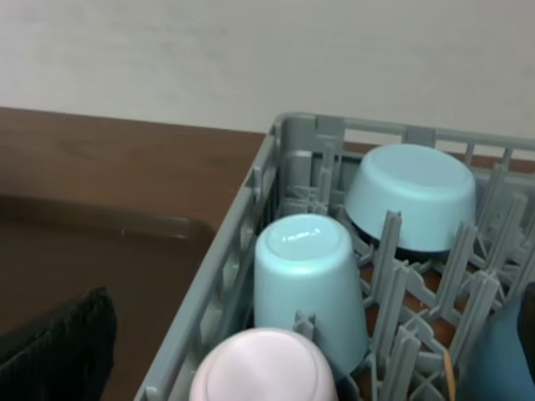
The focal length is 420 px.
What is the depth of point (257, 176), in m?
0.328
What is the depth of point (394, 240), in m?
0.304
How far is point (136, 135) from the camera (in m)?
0.593
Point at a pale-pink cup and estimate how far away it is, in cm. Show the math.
Pixel: (264, 373)
Edges: (201, 364), (328, 364)
Span in the image = 328 - 201 = 127 px
Physical span ≈ 5.2 cm
Distance = focal length * physical span / span in the image = 420 * 5.2 / 127 = 17.2 cm
